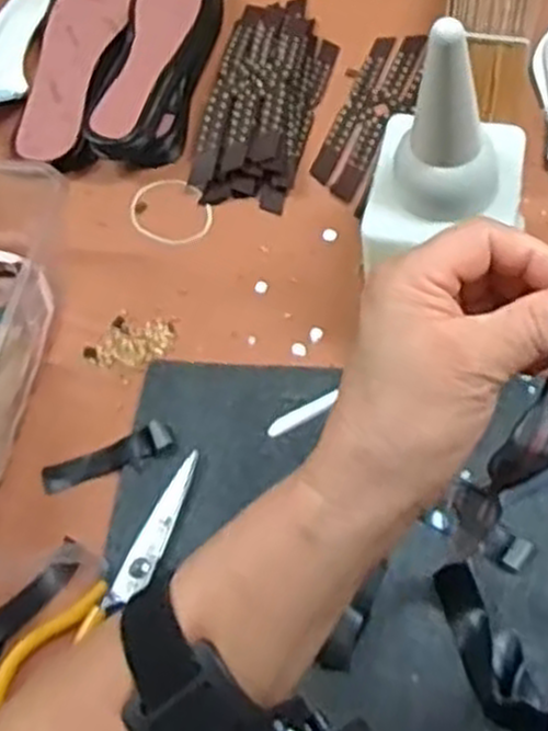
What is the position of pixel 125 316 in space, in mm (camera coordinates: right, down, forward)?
(-113, -42, 692)

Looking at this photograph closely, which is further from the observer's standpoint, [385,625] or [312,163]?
[312,163]

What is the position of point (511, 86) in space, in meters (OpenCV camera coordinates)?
(0.190, -0.222, 0.662)

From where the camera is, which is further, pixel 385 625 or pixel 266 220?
pixel 266 220

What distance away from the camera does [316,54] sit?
0.759 m

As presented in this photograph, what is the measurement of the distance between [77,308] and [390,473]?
45.1 cm

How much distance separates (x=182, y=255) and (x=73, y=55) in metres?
0.234

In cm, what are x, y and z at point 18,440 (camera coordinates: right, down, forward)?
(-17.7, 4.6, 65.7)

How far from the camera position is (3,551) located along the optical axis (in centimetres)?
62.5

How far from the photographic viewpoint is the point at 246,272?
2.268 feet

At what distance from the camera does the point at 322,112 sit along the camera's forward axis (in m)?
0.732

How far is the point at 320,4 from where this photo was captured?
0.789 meters

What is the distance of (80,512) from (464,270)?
391 mm

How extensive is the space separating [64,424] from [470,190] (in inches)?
12.99

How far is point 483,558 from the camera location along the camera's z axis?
22.22 inches

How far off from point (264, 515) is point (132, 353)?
0.373 m

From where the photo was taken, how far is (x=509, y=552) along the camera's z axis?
56.2 cm

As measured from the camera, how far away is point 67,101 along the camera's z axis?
0.757 m

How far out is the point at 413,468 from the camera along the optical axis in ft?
0.991

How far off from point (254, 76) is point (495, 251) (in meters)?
0.483
